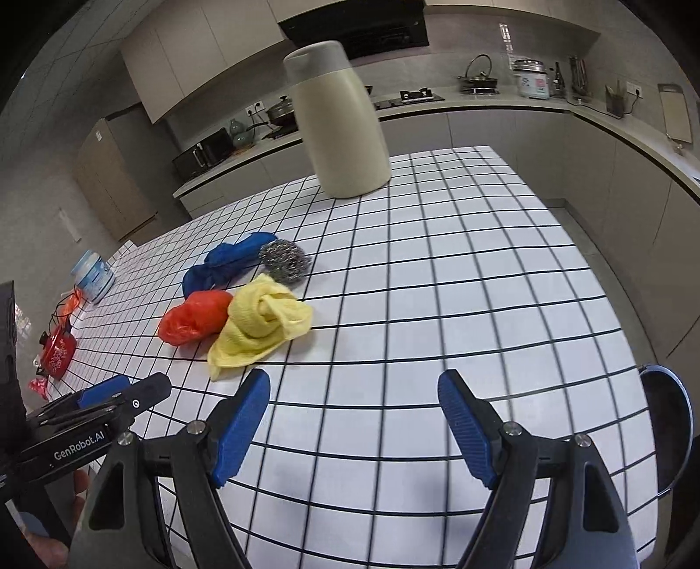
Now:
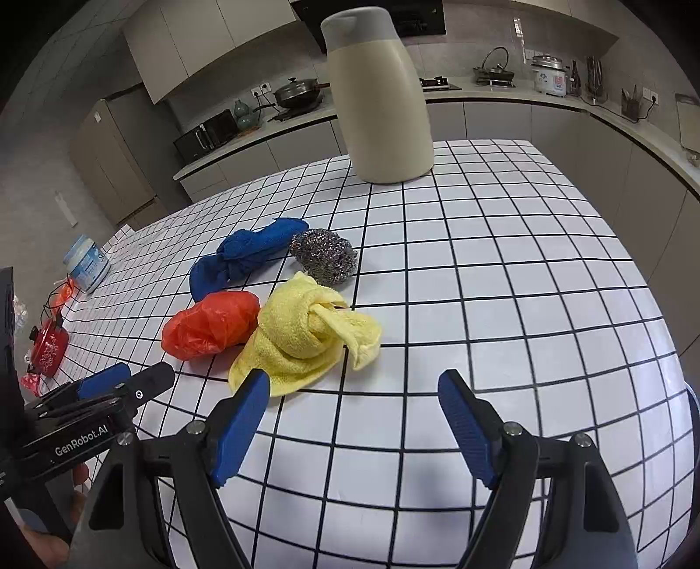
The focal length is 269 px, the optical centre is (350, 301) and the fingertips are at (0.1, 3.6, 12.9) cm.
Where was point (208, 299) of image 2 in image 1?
[192, 295]
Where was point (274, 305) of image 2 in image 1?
[237, 297]
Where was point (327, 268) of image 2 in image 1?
[282, 270]
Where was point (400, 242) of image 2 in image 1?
[348, 246]
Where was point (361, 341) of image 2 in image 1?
[290, 317]
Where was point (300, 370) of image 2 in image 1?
[256, 346]
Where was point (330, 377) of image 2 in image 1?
[279, 352]
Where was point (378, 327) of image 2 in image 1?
[308, 309]
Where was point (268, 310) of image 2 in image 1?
[234, 301]
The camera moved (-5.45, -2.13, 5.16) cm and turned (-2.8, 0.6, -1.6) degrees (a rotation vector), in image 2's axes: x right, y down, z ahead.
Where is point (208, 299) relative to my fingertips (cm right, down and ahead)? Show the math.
In image 1: (192, 295)
Lens distortion: large, but it mostly cancels out here
Corrected for the turn = (192, 295) rotated by (2.8, -0.6, 1.6) degrees = (188, 277)
Disparity in y = 277 - 299 = -22 px
Pixels from centre = 277 - 301 = -24 px
Depth = (focal length * move down - pixels from centre * move ahead) / disparity = (269 * (-2.13) - (-24) * 5.16) / (-22) = (-572.97 - (-123.84)) / (-22) = -449.13 / (-22) = 20.4 cm
Right of the camera: about -12.0 cm
Down from the camera: about -0.2 cm
From the fingertips = (right, down, depth) - fingertips = (-12.0, -0.2, 20.4) - (0.1, 3.6, 12.9) = (-12.1, -3.8, 7.5) cm
Is that point where the fingertips would close? no
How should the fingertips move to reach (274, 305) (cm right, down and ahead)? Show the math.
In image 1: (237, 297)
Lens distortion: too large to triangulate
Estimated depth: about 18.5 cm
Right of the camera: about -5.4 cm
Down from the camera: about 0.3 cm
From the fingertips = (right, down, depth) - fingertips = (-5.4, 0.3, 18.5) - (0.1, 3.6, 12.9) = (-5.5, -3.3, 5.6) cm
Is that point where the fingertips would close? no
